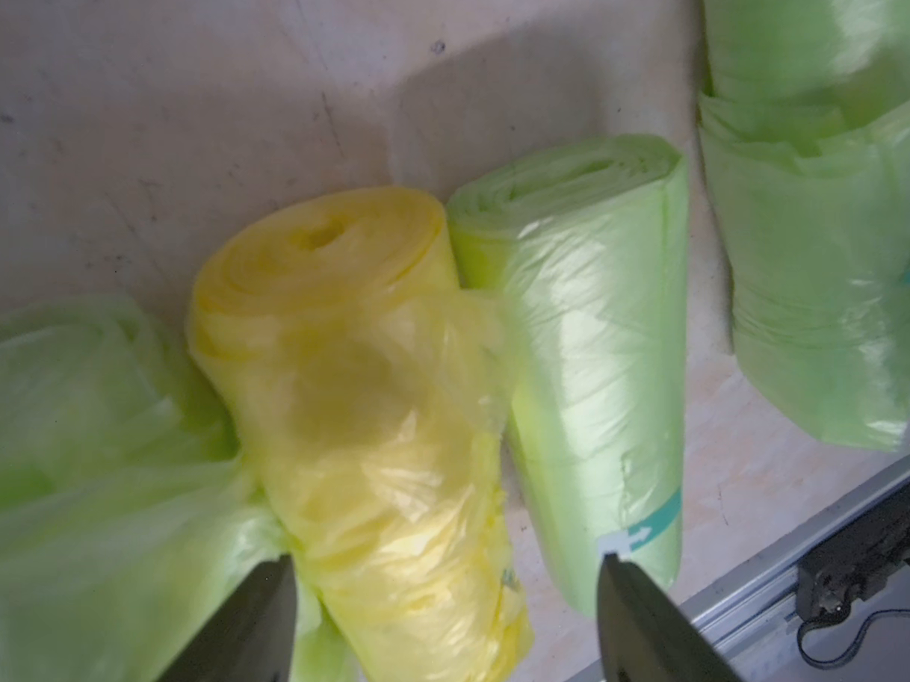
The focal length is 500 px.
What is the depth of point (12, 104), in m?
0.09
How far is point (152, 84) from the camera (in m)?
0.09
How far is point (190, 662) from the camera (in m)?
0.07
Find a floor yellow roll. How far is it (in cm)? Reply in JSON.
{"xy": [374, 423], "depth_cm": 9.0}
